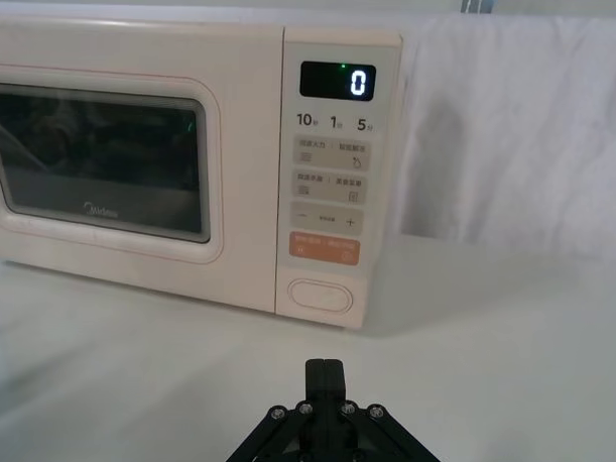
The surface at (x=407, y=83) sits 59.0 cm from the camera.
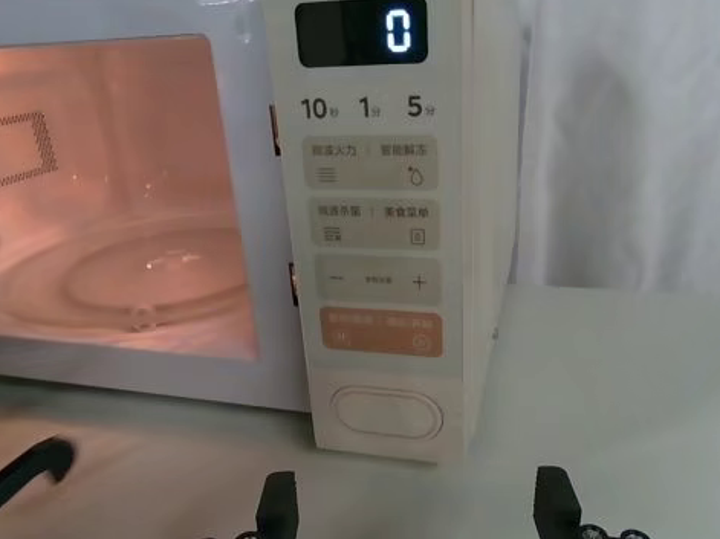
The surface at (x=204, y=409) sits 38.4 cm from the camera.
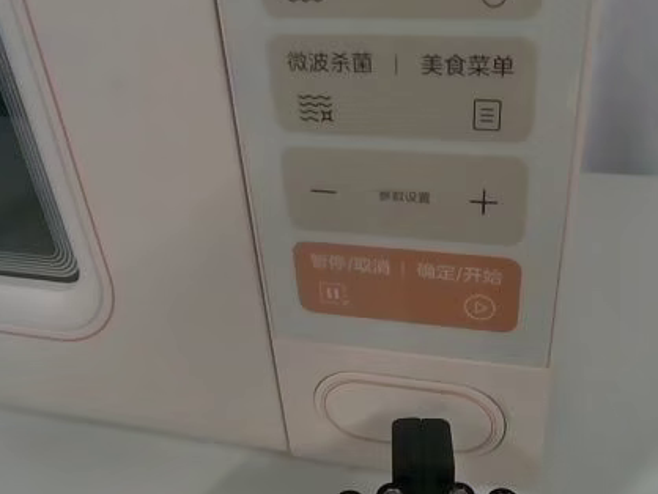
The surface at (x=463, y=438) sits 18.6 cm from the camera.
